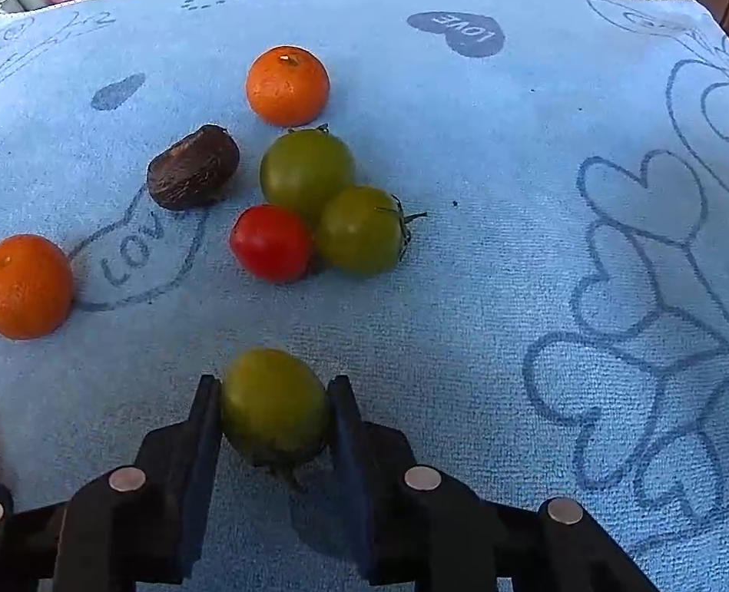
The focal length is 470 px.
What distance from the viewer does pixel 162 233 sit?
0.576 ft

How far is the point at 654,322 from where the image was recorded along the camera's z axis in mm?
150

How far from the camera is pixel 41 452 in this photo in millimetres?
123

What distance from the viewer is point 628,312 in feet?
0.503

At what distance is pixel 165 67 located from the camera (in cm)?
24.8

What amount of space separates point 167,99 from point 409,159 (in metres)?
0.139

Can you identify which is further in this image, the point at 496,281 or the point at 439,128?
the point at 439,128

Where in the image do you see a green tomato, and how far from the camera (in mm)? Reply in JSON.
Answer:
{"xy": [274, 405], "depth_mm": 106}

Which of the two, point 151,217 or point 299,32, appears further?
point 299,32

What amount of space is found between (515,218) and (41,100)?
0.945ft

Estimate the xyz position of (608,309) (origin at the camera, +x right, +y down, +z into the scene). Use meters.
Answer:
(0.089, 0.006, 0.154)

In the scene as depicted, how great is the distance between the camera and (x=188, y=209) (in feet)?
0.583

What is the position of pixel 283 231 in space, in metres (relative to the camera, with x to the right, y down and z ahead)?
(-0.026, -0.021, 0.148)

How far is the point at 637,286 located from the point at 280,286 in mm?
134

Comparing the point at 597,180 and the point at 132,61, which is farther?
the point at 132,61

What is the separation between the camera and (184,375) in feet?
0.466

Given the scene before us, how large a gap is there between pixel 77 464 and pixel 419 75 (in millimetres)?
238

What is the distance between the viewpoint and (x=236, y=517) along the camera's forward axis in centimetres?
11.9
